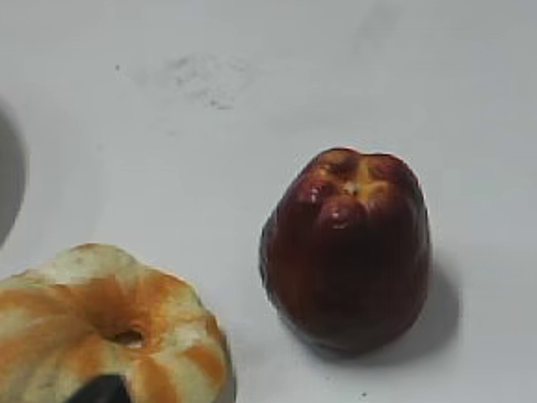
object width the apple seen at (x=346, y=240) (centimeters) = 6.6
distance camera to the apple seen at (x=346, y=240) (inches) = 13.1
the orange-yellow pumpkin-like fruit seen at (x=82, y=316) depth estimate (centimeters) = 37.2
